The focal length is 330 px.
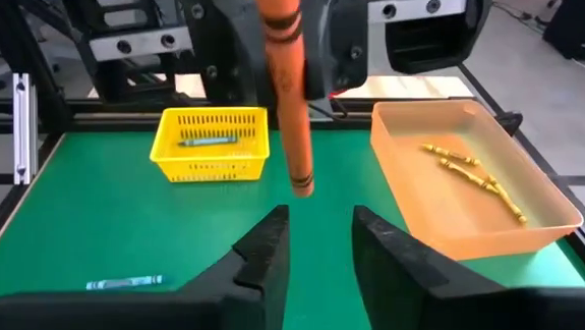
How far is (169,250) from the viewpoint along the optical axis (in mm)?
392

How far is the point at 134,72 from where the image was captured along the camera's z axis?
0.544 feet

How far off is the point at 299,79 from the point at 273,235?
0.039 meters

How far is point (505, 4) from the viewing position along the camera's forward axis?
3618 mm

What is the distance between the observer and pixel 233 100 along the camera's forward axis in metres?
0.144

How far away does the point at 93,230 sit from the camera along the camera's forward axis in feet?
1.330

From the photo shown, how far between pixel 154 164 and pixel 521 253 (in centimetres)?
51.2

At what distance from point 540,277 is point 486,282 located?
0.432 metres

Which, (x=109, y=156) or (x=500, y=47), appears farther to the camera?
(x=500, y=47)

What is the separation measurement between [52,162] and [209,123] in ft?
0.771

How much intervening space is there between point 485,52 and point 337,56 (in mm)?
3228

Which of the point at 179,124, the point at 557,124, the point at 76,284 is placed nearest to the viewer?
the point at 76,284

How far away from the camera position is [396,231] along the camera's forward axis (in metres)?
0.085

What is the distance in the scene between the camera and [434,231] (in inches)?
14.21

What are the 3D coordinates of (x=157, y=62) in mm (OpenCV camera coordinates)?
(-67, -51, 164)

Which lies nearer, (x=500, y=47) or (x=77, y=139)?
(x=77, y=139)

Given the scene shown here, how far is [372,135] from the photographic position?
1.752 feet

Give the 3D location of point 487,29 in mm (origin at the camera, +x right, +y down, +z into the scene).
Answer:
(1900, -1318, 3168)

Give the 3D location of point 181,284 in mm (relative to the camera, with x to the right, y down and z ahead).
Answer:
(-122, 131, 363)

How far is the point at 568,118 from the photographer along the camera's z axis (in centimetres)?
210.8

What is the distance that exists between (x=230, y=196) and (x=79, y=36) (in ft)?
1.078

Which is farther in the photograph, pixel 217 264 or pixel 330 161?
pixel 330 161

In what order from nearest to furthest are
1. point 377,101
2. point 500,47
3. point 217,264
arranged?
point 217,264
point 377,101
point 500,47
